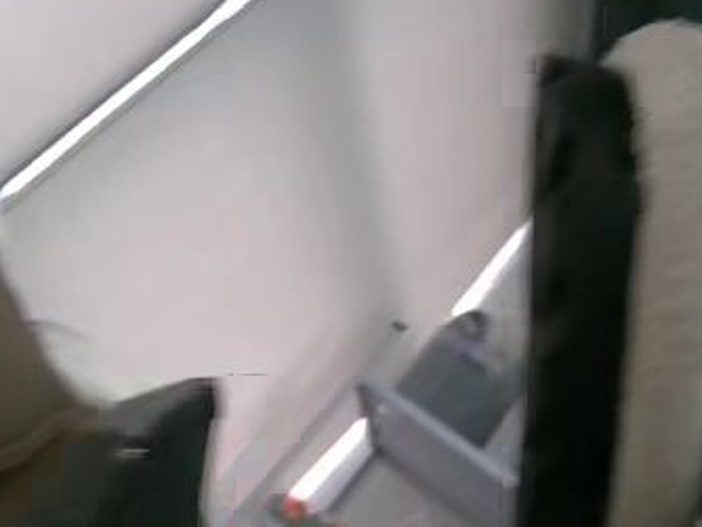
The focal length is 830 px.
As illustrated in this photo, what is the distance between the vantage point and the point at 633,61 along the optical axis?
0.356 feet

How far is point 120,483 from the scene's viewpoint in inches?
2.93

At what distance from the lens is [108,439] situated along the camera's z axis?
8.2 centimetres

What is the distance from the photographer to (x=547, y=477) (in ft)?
0.318

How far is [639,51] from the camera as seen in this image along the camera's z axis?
109mm

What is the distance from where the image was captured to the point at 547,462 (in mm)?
97

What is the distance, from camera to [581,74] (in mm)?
114

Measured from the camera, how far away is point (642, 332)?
90mm

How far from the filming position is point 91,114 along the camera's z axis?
1148 millimetres
